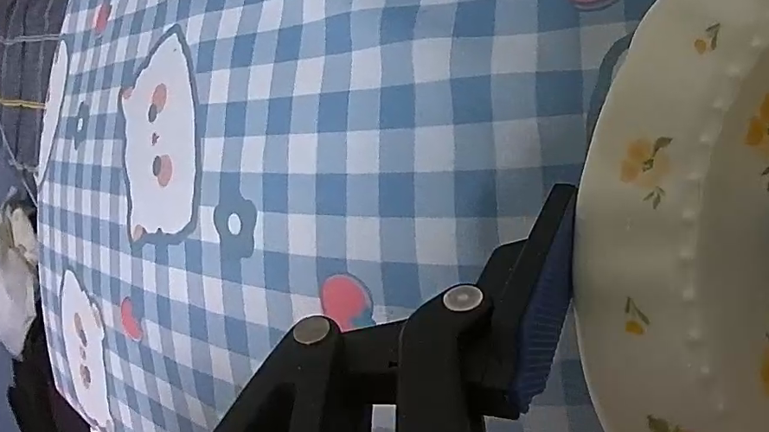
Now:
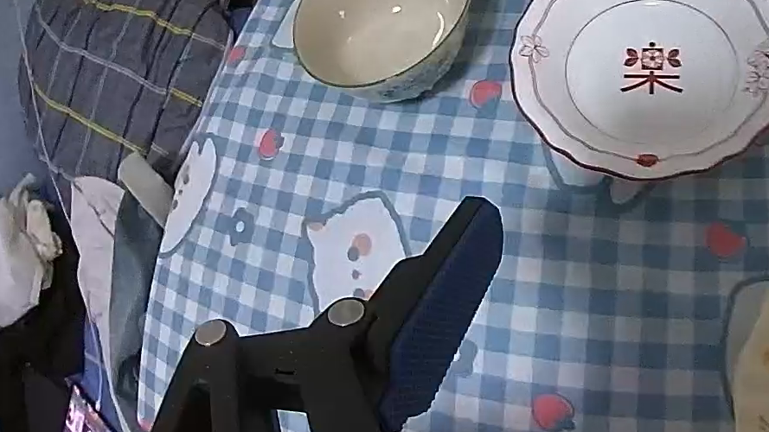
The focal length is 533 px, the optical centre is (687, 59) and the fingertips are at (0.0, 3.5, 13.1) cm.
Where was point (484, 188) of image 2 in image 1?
out of view
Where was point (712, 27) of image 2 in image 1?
out of view
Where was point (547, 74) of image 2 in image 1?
out of view
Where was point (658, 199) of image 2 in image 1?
out of view
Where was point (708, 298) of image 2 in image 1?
[561, 76]
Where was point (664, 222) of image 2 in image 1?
out of view
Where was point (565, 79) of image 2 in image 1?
out of view
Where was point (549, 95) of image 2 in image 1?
out of view
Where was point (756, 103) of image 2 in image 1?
out of view
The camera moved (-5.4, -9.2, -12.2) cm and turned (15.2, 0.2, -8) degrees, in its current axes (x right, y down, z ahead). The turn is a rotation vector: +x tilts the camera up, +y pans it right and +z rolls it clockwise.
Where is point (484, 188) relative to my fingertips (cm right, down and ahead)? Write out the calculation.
Match in image 1: out of view, so can't triangulate
Depth ≈ 30.5 cm
Right of the camera ≈ -12.5 cm
Down from the camera ≈ 8.0 cm
From the fingertips = (right, down, depth) − fingertips = (-12.5, 8.0, 30.5) − (0.0, 3.5, 13.1) = (-12.5, 4.5, 17.4) cm
Between the fingers? no
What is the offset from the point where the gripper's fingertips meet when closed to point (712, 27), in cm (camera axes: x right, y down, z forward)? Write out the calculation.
Match in image 1: out of view, so can't triangulate
Depth ≈ 37.4 cm
Right of the camera = (x − centre x) × depth ÷ focal length = (712 − 687) × 37.4 ÷ 533 = 1.8 cm
Down from the camera = (y − centre y) × depth ÷ focal length = (27 − 59) × 37.4 ÷ 533 = -2.2 cm
From the fingertips = (right, down, depth) − fingertips = (1.8, -2.2, 37.4) − (0.0, 3.5, 13.1) = (1.8, -5.7, 24.3) cm
Between the fingers? no
